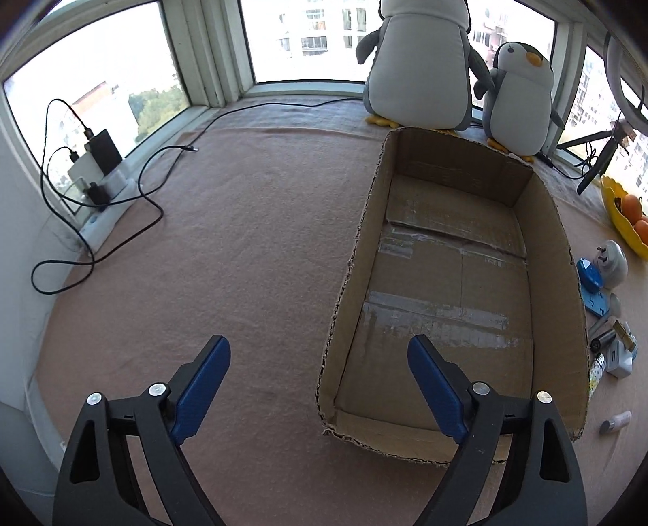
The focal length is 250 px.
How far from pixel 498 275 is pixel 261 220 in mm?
230

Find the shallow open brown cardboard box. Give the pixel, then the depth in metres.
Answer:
[454, 283], 0.182 metres

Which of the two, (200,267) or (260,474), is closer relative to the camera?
(260,474)

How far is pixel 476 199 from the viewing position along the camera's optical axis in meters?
0.23

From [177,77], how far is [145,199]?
337 millimetres

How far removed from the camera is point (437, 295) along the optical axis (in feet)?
0.58

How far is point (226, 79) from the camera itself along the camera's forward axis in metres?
0.41

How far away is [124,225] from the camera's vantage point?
0.26 m

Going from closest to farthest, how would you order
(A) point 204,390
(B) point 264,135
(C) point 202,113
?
(A) point 204,390 → (B) point 264,135 → (C) point 202,113

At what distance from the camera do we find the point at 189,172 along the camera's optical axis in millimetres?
306

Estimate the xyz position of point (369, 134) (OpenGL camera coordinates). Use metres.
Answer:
(0.073, 0.198, -0.323)

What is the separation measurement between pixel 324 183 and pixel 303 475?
0.27 m

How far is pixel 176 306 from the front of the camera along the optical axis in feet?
0.64

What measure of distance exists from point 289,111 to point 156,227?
1.021ft

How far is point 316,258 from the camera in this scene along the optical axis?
0.686ft

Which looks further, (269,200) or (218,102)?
(218,102)

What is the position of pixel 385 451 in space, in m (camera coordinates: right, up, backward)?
(0.026, -0.073, -0.078)

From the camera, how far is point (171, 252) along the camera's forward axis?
0.23m
